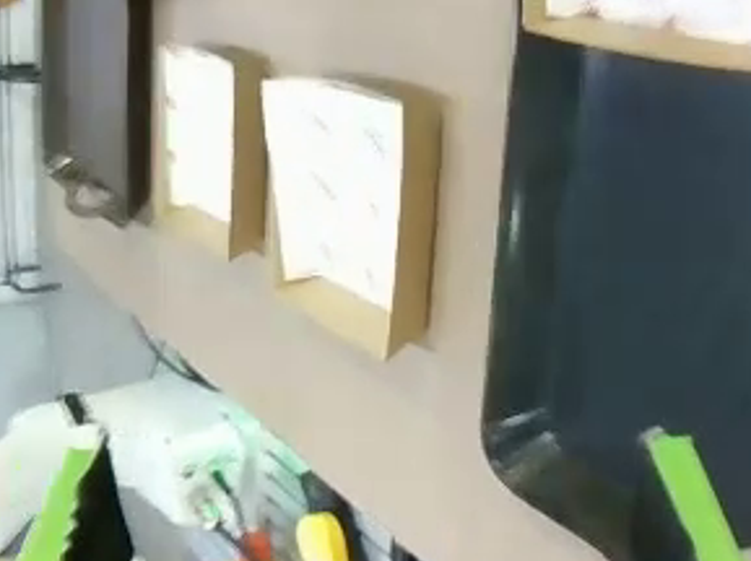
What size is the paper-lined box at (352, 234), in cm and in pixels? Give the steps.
Actual size ≈ 15.3 cm
Opposite edges: (352, 81), (352, 341)
Size in pixels = 341 − 81 = 260 px
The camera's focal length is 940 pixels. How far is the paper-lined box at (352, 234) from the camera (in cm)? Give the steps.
Depth = focal length × actual size / size in pixels = 940 × 15.3 / 260 = 55.3 cm
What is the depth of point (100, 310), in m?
3.675
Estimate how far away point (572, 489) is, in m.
0.416
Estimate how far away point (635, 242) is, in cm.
38.8
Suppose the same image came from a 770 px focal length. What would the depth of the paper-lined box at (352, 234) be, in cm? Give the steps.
Depth = focal length × actual size / size in pixels = 770 × 15.3 / 260 = 45.3 cm
